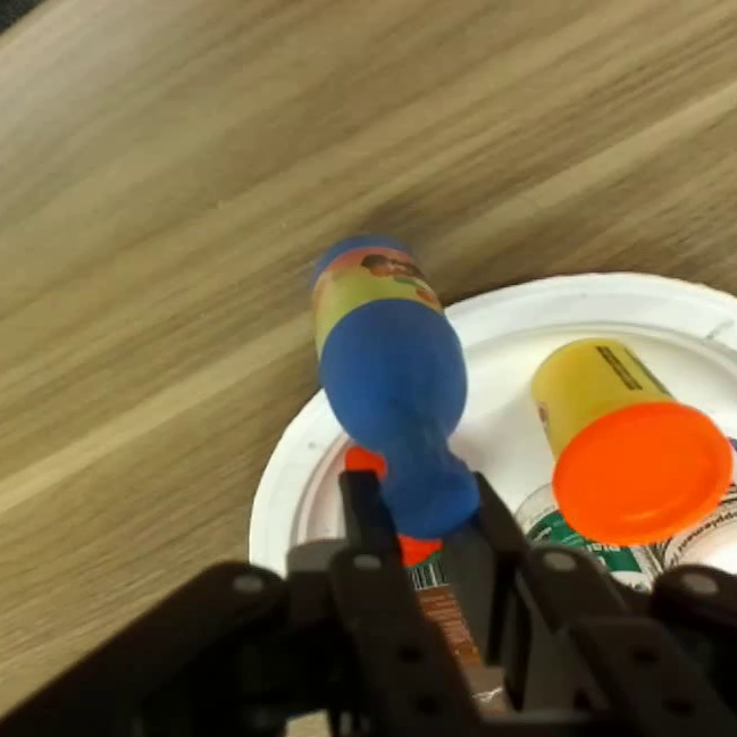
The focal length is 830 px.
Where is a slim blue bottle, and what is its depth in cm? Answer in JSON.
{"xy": [393, 368], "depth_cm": 17.7}
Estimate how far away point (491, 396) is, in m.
0.30
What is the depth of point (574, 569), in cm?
12.6
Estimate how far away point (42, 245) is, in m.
0.27
